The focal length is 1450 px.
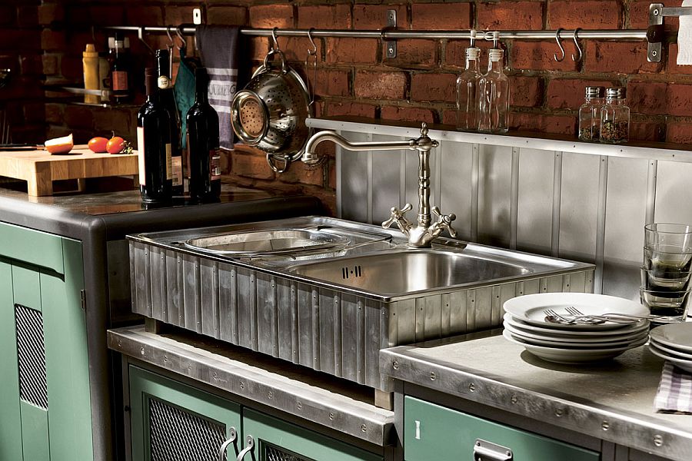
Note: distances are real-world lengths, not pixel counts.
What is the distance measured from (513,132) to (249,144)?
44.4 inches

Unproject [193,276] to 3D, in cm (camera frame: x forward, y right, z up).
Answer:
(325, -34, -10)

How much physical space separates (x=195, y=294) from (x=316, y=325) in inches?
20.5

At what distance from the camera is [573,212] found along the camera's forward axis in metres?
3.24

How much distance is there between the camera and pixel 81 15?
5.55m

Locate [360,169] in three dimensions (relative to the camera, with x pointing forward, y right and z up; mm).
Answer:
(4003, 39, 169)

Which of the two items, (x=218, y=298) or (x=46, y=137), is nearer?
(x=218, y=298)

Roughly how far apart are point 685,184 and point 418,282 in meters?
0.73

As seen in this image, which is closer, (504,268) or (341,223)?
(504,268)

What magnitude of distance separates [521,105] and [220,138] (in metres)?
1.42

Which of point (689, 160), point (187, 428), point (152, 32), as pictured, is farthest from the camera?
point (152, 32)

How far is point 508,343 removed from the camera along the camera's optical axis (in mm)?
2672

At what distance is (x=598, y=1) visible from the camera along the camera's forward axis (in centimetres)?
318

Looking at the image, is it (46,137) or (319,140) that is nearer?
(319,140)

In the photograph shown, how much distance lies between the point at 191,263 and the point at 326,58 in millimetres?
1194

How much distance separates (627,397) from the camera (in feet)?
7.27

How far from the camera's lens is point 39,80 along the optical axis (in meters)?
5.75

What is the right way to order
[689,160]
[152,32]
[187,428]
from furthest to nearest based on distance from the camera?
[152,32]
[187,428]
[689,160]

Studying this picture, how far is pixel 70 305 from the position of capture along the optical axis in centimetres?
383

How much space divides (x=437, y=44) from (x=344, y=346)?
1.25 meters

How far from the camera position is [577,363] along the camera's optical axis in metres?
2.47

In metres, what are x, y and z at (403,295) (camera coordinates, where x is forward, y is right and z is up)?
(2.60, 0.10, -0.12)

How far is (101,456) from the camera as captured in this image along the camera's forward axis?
12.4 feet
